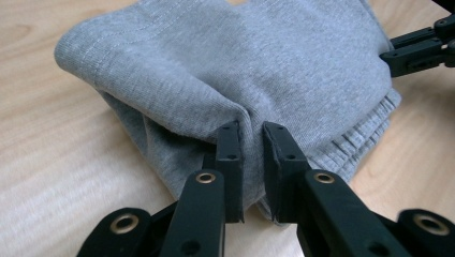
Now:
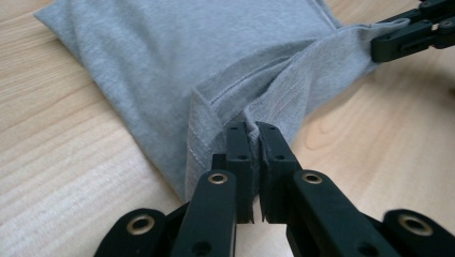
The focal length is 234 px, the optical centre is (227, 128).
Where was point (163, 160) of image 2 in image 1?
hidden
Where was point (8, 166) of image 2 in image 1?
[61, 200]
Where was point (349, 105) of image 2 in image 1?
[398, 145]
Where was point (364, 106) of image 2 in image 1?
[413, 147]
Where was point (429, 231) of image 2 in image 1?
on the gripper
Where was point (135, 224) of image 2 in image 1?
on the gripper
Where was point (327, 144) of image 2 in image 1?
[377, 189]
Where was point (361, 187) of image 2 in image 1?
hidden
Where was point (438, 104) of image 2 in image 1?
out of view
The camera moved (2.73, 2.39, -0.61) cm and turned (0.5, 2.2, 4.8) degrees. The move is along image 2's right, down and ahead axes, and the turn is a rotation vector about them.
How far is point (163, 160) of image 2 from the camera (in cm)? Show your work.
Same point in image 1: hidden, so can't triangulate
Depth by eye ~ 11.7 cm
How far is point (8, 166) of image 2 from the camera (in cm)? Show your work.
Same point in image 1: (61, 200)
Lens distortion: small
Without the rotation = (61, 200) rotated by (-0.5, -2.2, -4.8) degrees = (54, 219)
Shift in y = 219 - 166 = 53 px
Pixels from centre = 219 - 128 = 91 px
Depth = (focal length * move down - pixels from centre * move ahead) / shift = (234 * 2.39 - 91 * (-0.61)) / 53 = (559.26 - (-55.51)) / 53 = 614.77 / 53 = 11.6 cm
